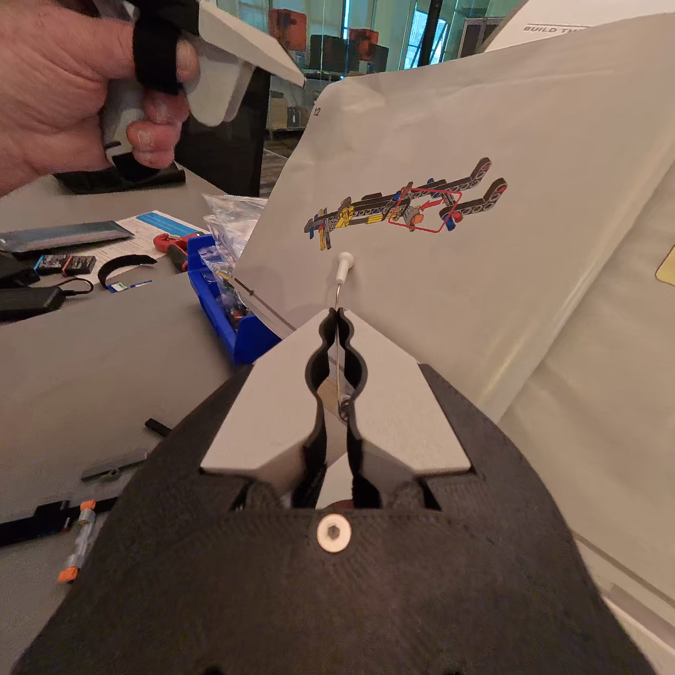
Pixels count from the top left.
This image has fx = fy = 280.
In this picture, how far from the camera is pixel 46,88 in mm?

162 millimeters.

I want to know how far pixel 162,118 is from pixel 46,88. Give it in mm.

57 millimeters.

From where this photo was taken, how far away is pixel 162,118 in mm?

197 millimeters.

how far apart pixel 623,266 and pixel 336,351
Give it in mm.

134 millimeters.

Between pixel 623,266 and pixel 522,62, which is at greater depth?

Pixel 522,62.

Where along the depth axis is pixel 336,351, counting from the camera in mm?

160 millimeters.

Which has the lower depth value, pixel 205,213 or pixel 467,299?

Pixel 467,299.

